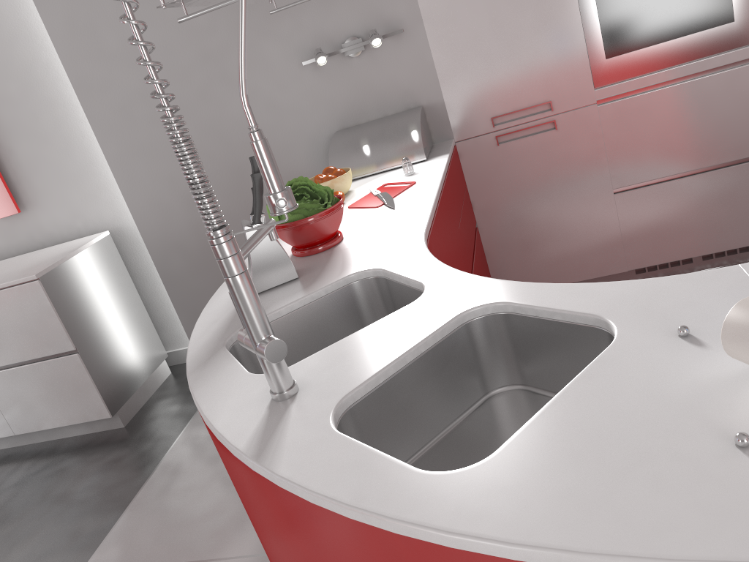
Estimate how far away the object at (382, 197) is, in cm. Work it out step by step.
Endpoints: (371, 188), (394, 209)
Real size ≈ 10.5 cm
Apparent size = √((394 − 371)² + (209 − 188)²) = 31 px
Focal length ≈ 650 px
Depth = focal length × real size ÷ apparent size = 650 × 10.5 ÷ 31 = 220.2 cm
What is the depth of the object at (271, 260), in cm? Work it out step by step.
Endpoints: (265, 236), (284, 283)
Real size ≈ 13.2 cm
Apparent size = √((284 − 265)² + (283 − 236)²) = 51 px
Depth = focal length × real size ÷ apparent size = 650 × 13.2 ÷ 51 = 168.2 cm
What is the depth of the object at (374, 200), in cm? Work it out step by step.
Endpoints: (348, 207), (415, 182)
Real size ≈ 24.8 cm
Apparent size = √((415 − 348)² + (207 − 182)²) = 72 px
Depth = focal length × real size ÷ apparent size = 650 × 24.8 ÷ 72 = 223.9 cm
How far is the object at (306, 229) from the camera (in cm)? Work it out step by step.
Endpoints: (277, 235), (344, 196)
Real size ≈ 22.7 cm
Apparent size = √((344 − 277)² + (235 − 196)²) = 78 px
Depth = focal length × real size ÷ apparent size = 650 × 22.7 ÷ 78 = 189.2 cm
